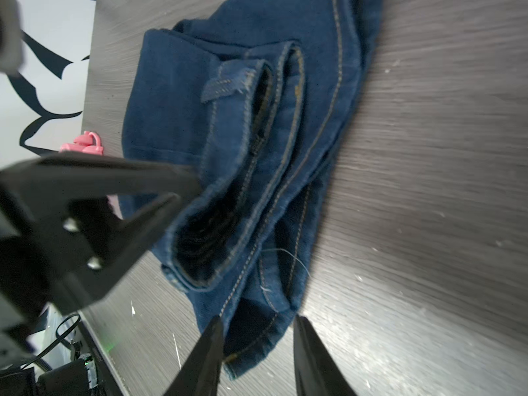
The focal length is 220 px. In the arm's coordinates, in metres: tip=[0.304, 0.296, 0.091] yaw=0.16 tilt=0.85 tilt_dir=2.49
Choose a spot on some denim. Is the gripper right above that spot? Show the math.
Denim: at (248, 84)
Going straight down, the gripper lands at: (324, 287)
Gap right in the picture ≈ -0.035 m
Gap up in the picture ≈ 0.132 m
Picture right, in the arm's axes = (cos(yaw), sin(yaw)) = (cos(0.16), sin(0.16)) = (0.987, 0.159)
Picture up, in the arm's axes = (-sin(yaw), cos(yaw)) = (-0.159, 0.987)
Move = gap right × picture right + gap up × picture up = -0.035 × (0.987, 0.159) + 0.132 × (-0.159, 0.987) = (-0.056, 0.125) m
New position = tip + move = (0.304, 0.296) + (-0.056, 0.125) = (0.248, 0.421) m
Distance to move = √((-0.056)² + 0.125²) = 0.137 m
Lined up (within 0.02 m)? 0.137 ≥ 0.02, so no
